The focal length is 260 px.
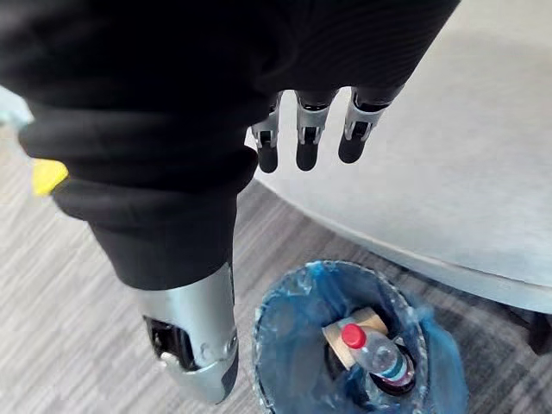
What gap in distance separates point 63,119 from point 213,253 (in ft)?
0.127

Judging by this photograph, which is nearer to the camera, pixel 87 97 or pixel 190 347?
pixel 87 97

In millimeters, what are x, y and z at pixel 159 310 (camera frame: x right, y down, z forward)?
(-28, 24, 66)

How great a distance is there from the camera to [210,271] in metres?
0.067

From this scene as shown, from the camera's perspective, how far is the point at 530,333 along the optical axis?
1.502 ft

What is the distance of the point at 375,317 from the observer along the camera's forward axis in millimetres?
393

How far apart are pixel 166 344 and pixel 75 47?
0.220 ft

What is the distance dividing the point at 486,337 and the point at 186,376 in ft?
2.087

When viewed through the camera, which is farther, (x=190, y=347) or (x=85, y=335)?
(x=85, y=335)

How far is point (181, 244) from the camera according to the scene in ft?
0.191

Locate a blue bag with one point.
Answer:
[293,346]

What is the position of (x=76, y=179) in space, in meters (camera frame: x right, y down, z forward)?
(-0.039, -0.007, 0.052)

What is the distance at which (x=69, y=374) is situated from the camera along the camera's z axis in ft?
2.758

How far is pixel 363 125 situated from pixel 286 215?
25.28 inches

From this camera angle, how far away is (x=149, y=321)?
0.068 metres

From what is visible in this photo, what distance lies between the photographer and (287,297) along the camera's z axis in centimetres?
41.6

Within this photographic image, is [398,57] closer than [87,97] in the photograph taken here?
No

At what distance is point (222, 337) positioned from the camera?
76mm

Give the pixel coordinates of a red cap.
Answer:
(354, 335)
